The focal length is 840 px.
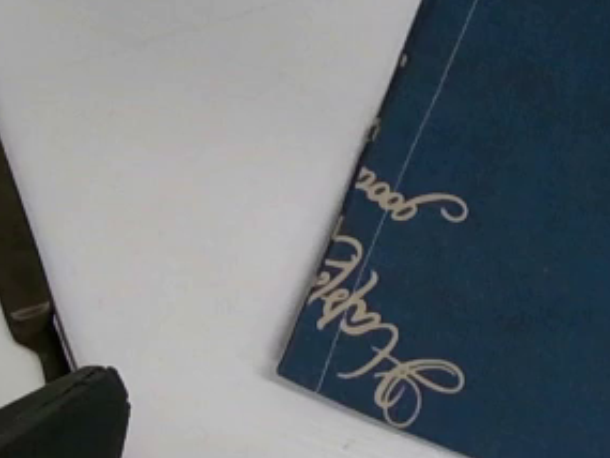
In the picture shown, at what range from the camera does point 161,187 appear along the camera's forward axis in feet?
1.137

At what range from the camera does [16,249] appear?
0.341 m

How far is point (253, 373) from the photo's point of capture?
0.338 m

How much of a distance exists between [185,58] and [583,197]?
0.174m

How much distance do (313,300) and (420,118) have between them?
0.087 meters

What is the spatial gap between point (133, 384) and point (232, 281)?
2.20 inches

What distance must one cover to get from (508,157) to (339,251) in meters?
0.081

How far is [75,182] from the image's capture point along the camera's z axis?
13.65 inches

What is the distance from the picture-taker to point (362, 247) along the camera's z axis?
13.44 inches

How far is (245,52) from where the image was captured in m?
0.353

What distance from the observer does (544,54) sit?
13.89 inches

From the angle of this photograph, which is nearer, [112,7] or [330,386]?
[330,386]

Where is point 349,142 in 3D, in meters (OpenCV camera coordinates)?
(0.019, -0.035, 0.349)

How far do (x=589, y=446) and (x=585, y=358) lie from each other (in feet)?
0.120

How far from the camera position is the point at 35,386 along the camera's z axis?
337mm

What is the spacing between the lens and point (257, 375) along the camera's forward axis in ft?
1.108

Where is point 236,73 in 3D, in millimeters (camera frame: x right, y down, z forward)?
(-27, -63, 352)

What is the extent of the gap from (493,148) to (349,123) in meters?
0.061

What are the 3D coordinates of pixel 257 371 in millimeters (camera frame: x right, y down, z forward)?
(-18, 57, 338)
